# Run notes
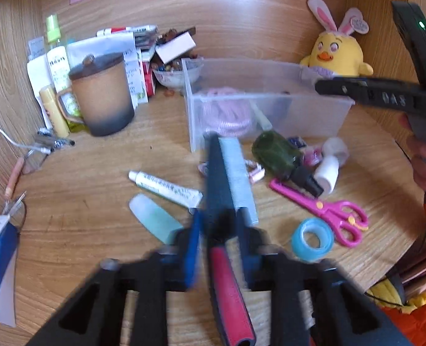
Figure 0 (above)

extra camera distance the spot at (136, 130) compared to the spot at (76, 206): 9.5 centimetres
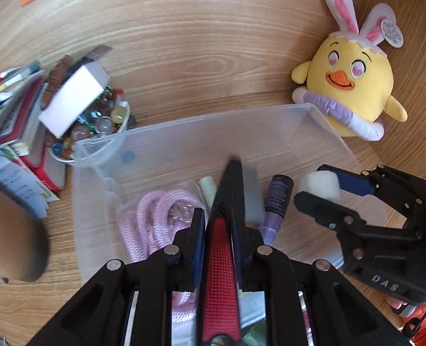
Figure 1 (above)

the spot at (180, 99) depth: 27.0 centimetres
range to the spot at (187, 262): 7.7 centimetres
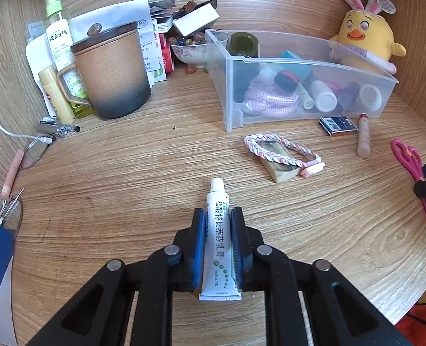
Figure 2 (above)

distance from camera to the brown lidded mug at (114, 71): 17.3 centimetres
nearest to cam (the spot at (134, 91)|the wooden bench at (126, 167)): the wooden bench at (126, 167)
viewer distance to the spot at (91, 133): 20.9 centimetres
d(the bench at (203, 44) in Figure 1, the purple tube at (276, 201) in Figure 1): 21.4 centimetres
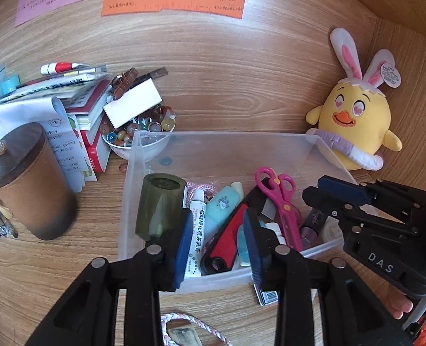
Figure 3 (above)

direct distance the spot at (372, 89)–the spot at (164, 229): 38.8 centimetres
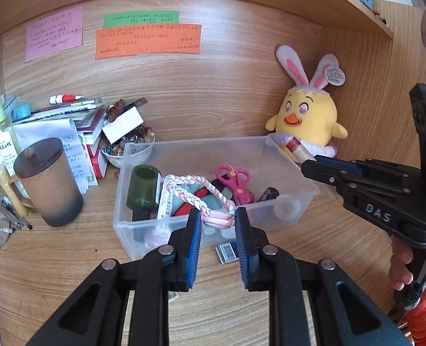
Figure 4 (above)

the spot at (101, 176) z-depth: 30.5 centimetres
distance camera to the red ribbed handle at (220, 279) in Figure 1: 8.2 centimetres
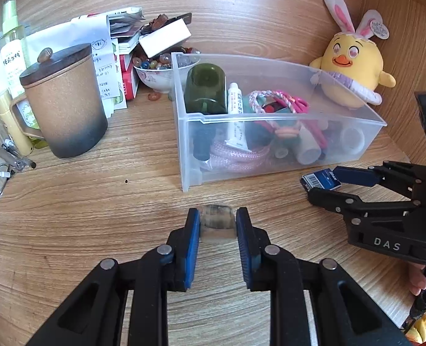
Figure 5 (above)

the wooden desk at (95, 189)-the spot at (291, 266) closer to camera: the spot at (291, 266)
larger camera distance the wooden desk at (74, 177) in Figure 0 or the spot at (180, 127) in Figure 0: the spot at (180, 127) in Figure 0
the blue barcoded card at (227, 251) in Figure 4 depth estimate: 22.9 centimetres
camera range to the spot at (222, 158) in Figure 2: 16.8 centimetres
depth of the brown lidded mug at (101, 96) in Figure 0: 21.6 centimetres
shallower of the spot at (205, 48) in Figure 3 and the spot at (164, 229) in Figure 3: the spot at (164, 229) in Figure 3
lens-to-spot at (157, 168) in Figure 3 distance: 24.5 centimetres
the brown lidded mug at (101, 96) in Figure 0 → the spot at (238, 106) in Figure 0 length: 18.8 centimetres
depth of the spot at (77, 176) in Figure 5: 16.7 centimetres
